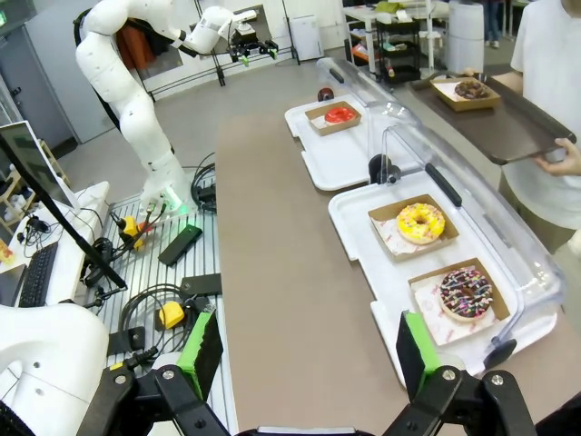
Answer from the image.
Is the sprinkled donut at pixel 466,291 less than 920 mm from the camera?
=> Yes.
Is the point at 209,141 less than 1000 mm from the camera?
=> No.
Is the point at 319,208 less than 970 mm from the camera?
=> Yes.
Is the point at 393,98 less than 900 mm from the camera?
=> Yes.
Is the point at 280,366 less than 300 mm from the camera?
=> No.
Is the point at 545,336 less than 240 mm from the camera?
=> No.
